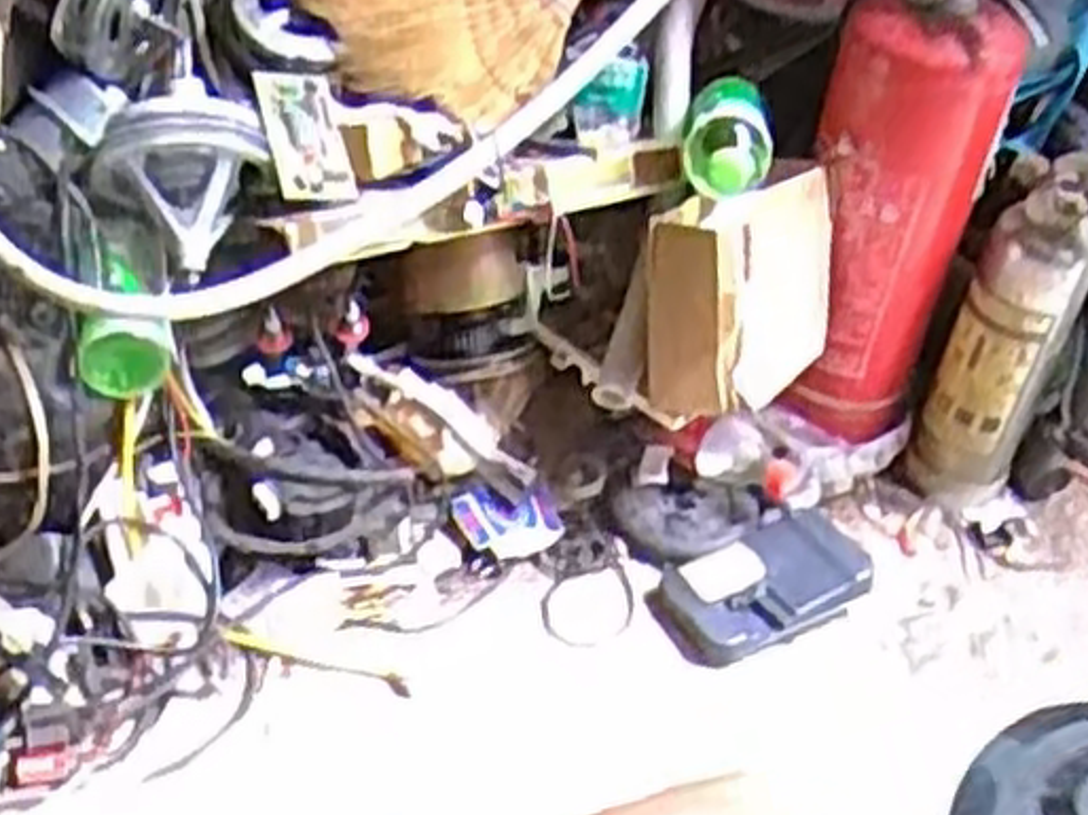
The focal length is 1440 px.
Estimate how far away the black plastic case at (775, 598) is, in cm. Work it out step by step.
Edges: (666, 632), (855, 540)
Real span ≈ 17.7 cm
Apparent span = √((855 − 666)² + (632 − 540)²) = 210 px
Depth = focal length × real span ÷ apparent span = 1440 × 17.7 ÷ 210 = 121.4 cm
